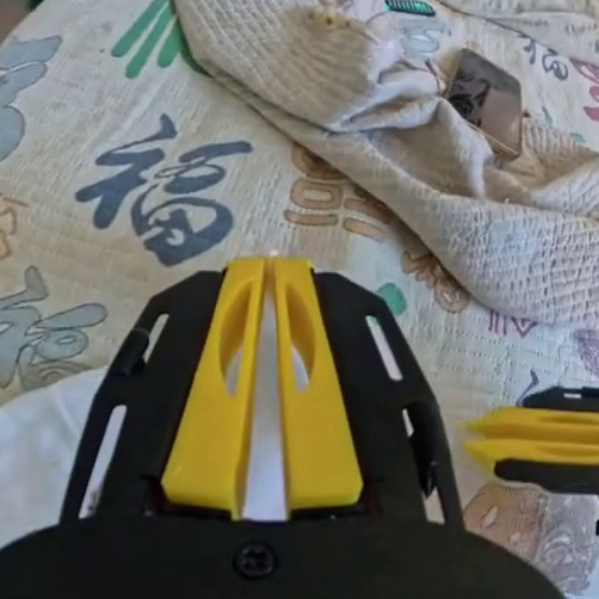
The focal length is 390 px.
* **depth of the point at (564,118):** 47.2 centimeters
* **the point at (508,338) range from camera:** 33.9 centimeters
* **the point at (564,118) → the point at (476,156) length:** 32.6 centimeters
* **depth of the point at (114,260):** 26.7 centimeters
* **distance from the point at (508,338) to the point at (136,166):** 36.1 centimeters
